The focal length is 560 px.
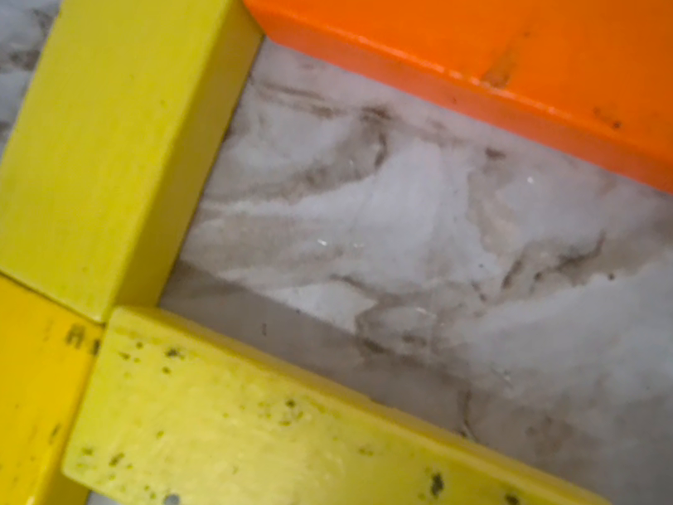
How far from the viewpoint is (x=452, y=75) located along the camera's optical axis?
91mm

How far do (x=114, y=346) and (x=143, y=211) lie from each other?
22 millimetres

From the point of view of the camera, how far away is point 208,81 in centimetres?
10.4

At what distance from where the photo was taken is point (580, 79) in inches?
3.34

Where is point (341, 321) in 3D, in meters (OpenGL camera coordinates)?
(0.001, -0.012, -0.104)

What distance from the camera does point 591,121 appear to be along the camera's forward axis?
83 mm

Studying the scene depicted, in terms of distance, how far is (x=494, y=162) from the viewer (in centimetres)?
10.0

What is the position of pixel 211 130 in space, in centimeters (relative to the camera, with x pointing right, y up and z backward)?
(-2.2, 2.0, -10.9)

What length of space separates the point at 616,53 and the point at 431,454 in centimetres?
6.4

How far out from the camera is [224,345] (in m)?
0.098

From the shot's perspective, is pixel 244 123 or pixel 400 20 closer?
pixel 400 20

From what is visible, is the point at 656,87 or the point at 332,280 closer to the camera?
the point at 656,87

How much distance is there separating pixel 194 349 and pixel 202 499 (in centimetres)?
2.3

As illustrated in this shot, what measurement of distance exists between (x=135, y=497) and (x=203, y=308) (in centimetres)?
3.4

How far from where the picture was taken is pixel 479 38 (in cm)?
9.0

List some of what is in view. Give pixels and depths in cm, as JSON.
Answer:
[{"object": "orange bar", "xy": [543, 16], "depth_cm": 8.8}, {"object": "worktop", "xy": [491, 247], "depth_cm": 9.8}]

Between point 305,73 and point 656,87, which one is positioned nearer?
point 656,87

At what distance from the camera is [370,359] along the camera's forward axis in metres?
0.102
